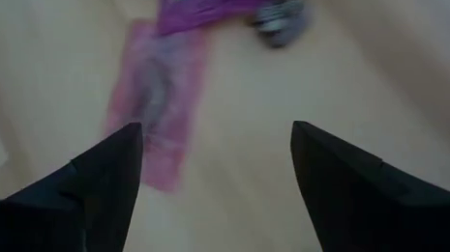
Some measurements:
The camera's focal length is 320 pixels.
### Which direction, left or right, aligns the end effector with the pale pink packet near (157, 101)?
left

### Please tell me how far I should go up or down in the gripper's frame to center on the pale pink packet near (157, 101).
0.036 m down

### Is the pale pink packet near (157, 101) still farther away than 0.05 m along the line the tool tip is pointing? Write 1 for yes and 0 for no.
1

